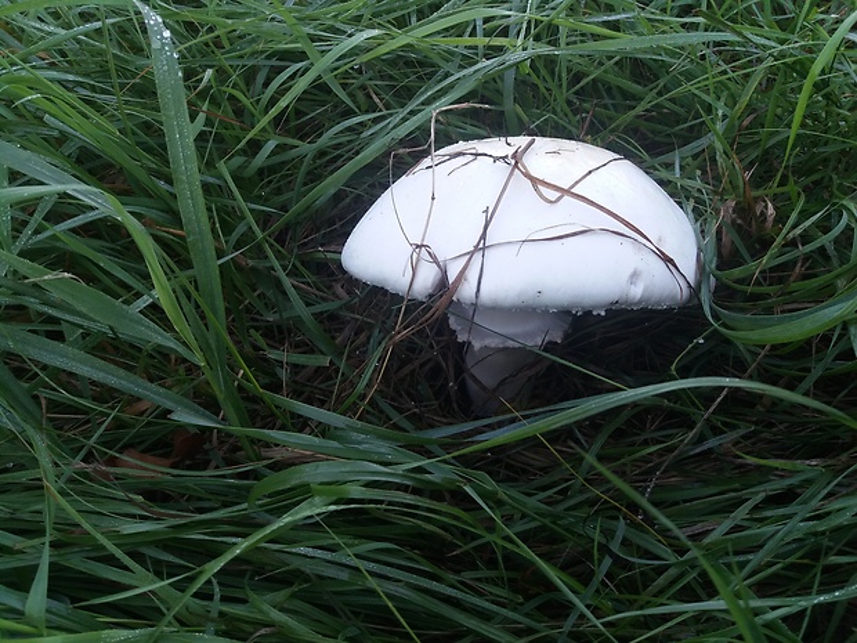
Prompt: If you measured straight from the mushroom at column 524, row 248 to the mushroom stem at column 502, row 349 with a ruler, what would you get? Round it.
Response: 0.07m.

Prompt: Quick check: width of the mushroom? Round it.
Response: 0.11m.

